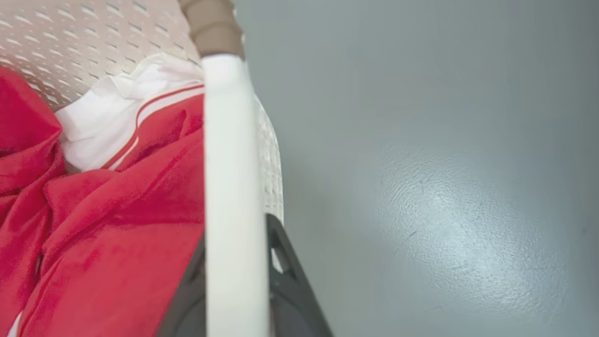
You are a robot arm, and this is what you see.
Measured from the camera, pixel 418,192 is 23.6 cm away.
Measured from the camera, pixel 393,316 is 23.1 cm away.
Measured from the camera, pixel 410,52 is 24.4 cm away.
